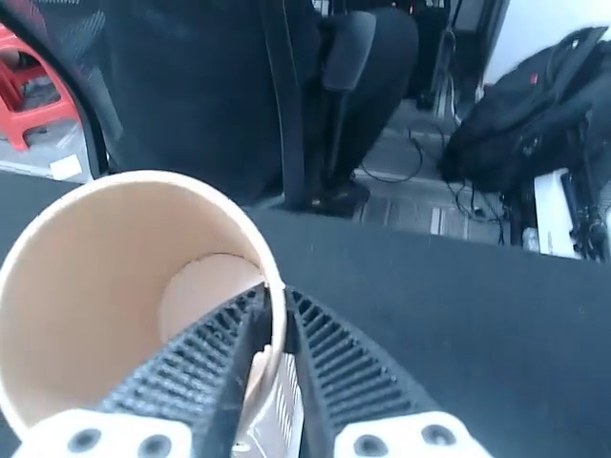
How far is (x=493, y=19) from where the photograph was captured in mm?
1119

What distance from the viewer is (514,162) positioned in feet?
2.859

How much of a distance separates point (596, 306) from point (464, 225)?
2.414 feet

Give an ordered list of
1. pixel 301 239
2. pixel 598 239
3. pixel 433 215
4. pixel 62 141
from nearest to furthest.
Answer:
1. pixel 301 239
2. pixel 598 239
3. pixel 433 215
4. pixel 62 141

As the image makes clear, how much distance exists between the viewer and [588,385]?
314 millimetres

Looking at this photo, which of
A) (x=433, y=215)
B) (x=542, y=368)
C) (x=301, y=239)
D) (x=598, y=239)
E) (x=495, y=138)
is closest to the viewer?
(x=542, y=368)

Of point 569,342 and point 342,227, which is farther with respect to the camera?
point 342,227

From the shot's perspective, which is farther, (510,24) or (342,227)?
(510,24)

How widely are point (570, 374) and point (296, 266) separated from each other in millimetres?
227

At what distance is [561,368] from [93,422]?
1.132 ft

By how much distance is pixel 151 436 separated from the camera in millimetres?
73

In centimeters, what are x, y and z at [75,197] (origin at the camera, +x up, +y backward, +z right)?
(0.9, -14.5, -7.5)

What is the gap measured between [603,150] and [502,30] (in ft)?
1.596

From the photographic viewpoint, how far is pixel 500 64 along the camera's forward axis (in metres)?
1.157

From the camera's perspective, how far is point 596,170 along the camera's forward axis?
0.737 meters

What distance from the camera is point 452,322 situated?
35.0 centimetres

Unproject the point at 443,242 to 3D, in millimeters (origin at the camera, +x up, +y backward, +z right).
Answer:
(-18, -391, 129)

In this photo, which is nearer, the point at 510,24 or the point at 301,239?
the point at 301,239

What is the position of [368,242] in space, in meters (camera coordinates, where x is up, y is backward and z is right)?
(-0.018, -0.399, 0.062)

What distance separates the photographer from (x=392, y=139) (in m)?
1.242

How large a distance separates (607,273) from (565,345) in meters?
0.079

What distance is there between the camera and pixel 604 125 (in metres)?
0.751

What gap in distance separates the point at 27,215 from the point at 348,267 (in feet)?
1.131
